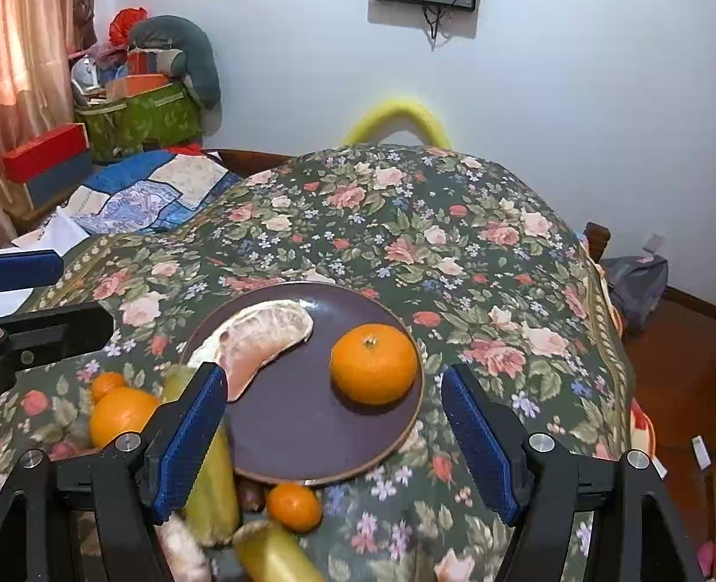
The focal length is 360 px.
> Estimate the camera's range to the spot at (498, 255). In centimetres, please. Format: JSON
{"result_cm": 48.6}
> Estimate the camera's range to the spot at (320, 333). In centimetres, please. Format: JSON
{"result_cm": 32.0}
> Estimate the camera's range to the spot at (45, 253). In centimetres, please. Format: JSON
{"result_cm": 12.9}
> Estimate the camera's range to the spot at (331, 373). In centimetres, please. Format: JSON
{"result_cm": 26.6}
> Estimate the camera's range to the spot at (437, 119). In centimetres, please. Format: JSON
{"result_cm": 130.1}
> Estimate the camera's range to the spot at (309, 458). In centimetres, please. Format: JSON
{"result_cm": 23.1}
